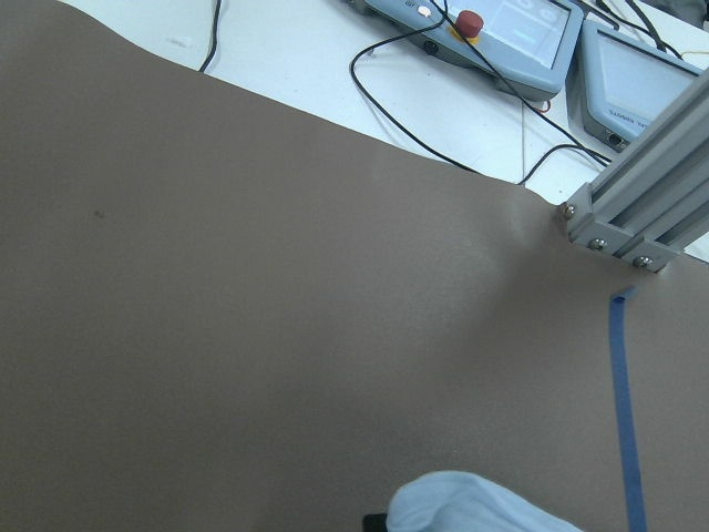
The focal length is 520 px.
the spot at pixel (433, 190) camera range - 313 mm.
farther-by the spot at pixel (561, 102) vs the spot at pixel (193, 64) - 154 mm.
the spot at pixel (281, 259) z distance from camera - 254 mm.
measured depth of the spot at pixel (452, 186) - 319 mm.
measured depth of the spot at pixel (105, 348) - 206 mm.
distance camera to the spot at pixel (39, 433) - 183 mm.
